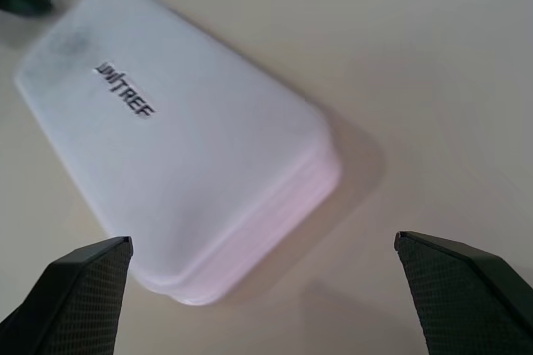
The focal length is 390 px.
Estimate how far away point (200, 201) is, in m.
0.124
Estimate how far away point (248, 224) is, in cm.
12.0
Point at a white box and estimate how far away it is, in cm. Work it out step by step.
Location: (196, 158)
Endpoints: (90, 206), (243, 60)
Apparent size = sqrt((243 - 90)^2 + (206 - 60)^2) = 211 px
Actual size: about 7.8 cm
Depth = focal length * actual size / apparent size = 390 * 7.8 / 211 = 14.4 cm
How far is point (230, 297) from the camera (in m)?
0.146
